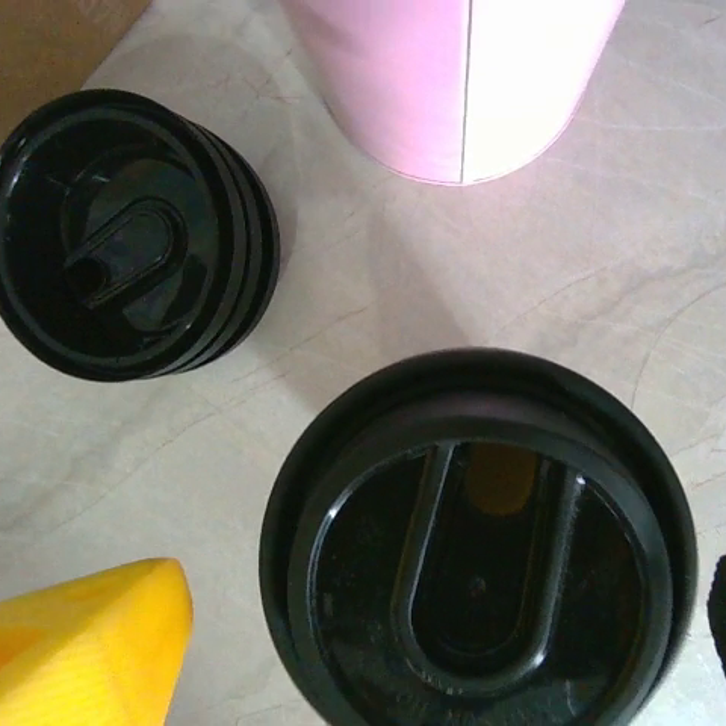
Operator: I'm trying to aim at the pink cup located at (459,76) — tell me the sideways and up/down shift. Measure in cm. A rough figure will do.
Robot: Right: 0 centimetres; up: 7 centimetres
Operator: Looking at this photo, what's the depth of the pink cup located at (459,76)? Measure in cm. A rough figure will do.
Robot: 14 centimetres
